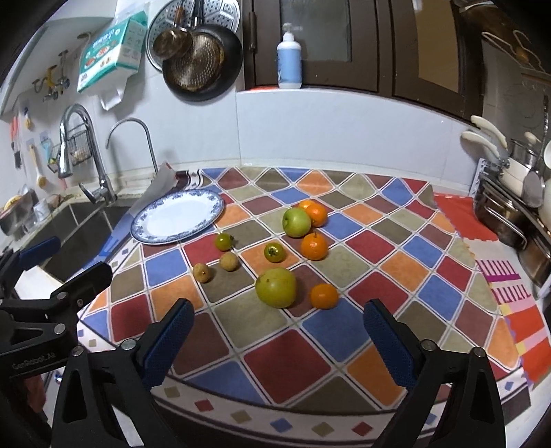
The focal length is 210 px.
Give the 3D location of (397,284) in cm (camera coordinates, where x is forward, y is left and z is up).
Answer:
(27.2, -17.3, -6.9)

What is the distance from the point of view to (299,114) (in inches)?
17.93

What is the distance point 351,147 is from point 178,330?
539mm

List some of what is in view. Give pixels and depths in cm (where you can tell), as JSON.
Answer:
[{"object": "green apple", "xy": [296, 221], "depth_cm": 34.1}, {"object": "worktop", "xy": [344, 345], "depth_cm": 20.8}, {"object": "larger yellow-green apple", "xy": [276, 288], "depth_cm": 23.2}, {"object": "steel sink", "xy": [74, 241]}, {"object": "rack", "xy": [503, 191]}]

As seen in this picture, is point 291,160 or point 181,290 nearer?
point 181,290

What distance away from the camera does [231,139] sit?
0.52m

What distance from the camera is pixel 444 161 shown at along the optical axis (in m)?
0.45

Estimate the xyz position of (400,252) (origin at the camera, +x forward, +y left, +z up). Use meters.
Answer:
(0.327, -0.212, -0.026)

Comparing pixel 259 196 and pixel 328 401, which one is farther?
pixel 259 196

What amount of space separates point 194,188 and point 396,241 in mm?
516

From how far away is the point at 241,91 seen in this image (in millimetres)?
439

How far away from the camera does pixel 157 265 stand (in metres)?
0.31

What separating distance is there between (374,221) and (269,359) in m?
0.33

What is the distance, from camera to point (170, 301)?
0.26m

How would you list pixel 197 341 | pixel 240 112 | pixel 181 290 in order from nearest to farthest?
1. pixel 197 341
2. pixel 181 290
3. pixel 240 112

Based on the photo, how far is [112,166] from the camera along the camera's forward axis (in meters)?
0.60

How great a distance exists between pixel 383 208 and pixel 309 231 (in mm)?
214

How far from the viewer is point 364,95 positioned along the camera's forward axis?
401 millimetres
